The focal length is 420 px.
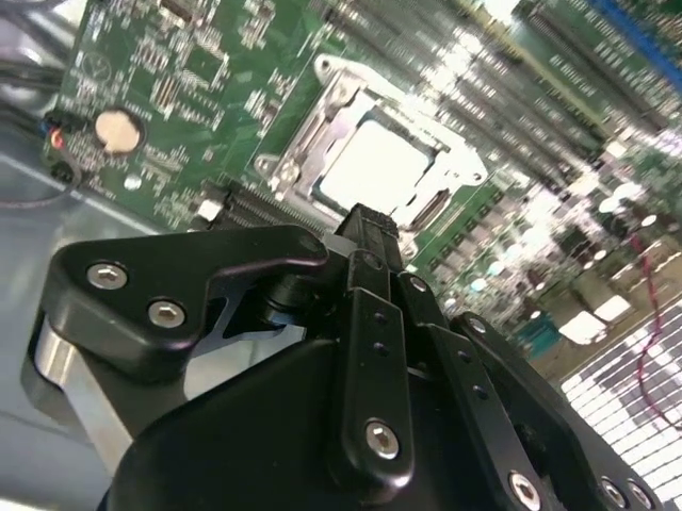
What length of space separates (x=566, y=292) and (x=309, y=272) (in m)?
0.204

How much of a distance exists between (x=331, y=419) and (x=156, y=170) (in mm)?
189

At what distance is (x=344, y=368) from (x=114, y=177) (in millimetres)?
195

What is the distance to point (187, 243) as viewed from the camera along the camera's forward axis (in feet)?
0.299

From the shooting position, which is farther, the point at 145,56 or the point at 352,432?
the point at 145,56

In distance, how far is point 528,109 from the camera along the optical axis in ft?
0.662

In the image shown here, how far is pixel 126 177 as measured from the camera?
219 mm

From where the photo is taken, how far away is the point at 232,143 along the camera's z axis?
0.691 ft

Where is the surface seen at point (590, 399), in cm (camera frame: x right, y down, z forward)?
(14.1, 8.3, 23.4)

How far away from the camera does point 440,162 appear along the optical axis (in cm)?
21.0

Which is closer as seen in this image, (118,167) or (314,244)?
(314,244)

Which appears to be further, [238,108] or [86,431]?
[238,108]

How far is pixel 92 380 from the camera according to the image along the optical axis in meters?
0.068

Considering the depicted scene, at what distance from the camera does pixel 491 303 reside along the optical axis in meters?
0.268

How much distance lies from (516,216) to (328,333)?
0.559 ft

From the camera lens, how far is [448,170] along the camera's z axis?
213 millimetres

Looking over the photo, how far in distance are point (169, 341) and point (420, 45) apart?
0.557ft

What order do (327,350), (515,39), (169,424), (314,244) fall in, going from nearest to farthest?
(169,424)
(327,350)
(314,244)
(515,39)

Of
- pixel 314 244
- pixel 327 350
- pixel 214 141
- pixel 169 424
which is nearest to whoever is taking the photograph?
pixel 169 424

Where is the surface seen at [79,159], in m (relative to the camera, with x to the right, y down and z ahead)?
(-0.133, -0.048, 0.214)

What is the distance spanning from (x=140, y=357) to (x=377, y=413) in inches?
1.57

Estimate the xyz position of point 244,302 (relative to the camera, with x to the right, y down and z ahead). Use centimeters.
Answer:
(-2.4, 1.3, 10.8)

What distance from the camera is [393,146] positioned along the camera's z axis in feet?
0.670
